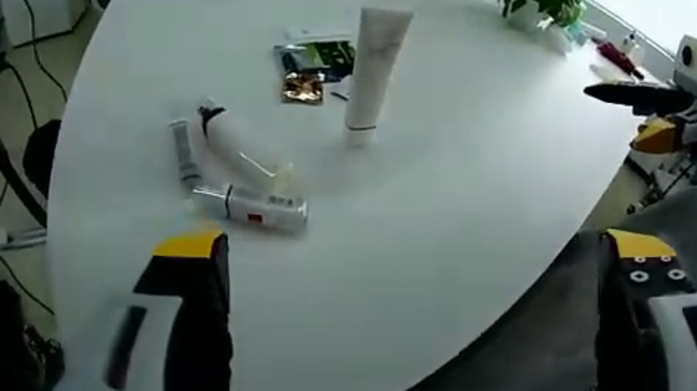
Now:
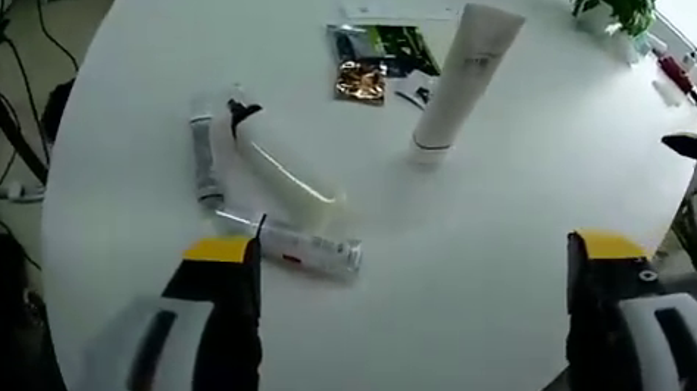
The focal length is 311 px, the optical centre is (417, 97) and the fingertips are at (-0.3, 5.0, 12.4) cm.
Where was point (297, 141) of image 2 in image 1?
[254, 135]
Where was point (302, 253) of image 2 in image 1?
[262, 212]
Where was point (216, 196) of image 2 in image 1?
[195, 176]
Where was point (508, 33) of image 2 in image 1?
[401, 25]
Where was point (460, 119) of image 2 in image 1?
[378, 102]
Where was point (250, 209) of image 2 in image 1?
[220, 184]
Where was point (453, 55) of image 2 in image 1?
[361, 48]
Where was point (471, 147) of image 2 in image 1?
[399, 127]
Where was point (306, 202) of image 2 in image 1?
[261, 177]
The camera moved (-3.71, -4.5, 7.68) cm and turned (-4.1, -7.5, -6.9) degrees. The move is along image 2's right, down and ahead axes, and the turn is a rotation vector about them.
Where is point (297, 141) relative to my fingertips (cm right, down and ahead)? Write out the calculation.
Match in image 1: (254, 135)
Lens distortion: large, but it has little effect on this depth
Corrected for the turn = (254, 135) rotated by (4.1, 7.5, 6.9) degrees = (301, 95)
Parallax in y = 95 - 141 = -46 px
Pixels from centre = 95 - 97 = -2 px
Depth = (focal length * move down - pixels from centre * move ahead) / parallax = (311 * (-4.5) - (-2) * 7.68) / (-46) = (-1399.5 - (-15.36)) / (-46) = -1384.14 / (-46) = 30.1 cm
Right of the camera ≈ -12.3 cm
Down from the camera ≈ 4.6 cm
From the fingertips = (right, down, depth) - fingertips = (-12.3, 4.6, 30.1) - (-0.3, 5.0, 12.4) = (-12.0, -0.4, 17.7) cm
Between the fingers? no
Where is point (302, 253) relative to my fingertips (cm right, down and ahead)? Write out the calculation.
Match in image 1: (262, 212)
Lens distortion: too large to triangulate
Estimated depth ≈ 19.9 cm
Right of the camera ≈ -8.6 cm
Down from the camera ≈ 11.7 cm
From the fingertips = (right, down, depth) - fingertips = (-8.6, 11.7, 19.9) - (-0.3, 5.0, 12.4) = (-8.3, 6.7, 7.5) cm
Between the fingers? no
